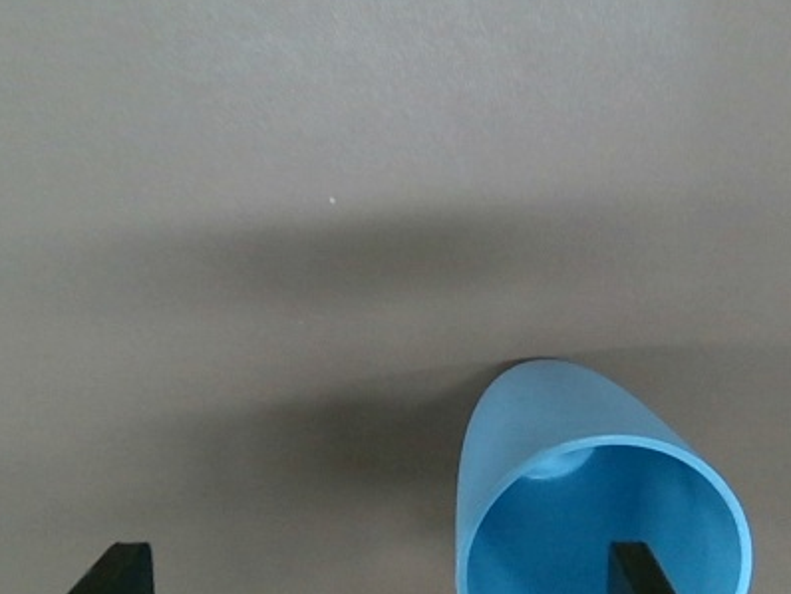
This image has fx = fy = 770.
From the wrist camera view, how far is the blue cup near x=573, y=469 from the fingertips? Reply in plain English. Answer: 0.154 meters.
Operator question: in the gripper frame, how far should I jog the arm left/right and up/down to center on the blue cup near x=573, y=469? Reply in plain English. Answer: Move 0.066 meters to the right and 0.029 meters down.
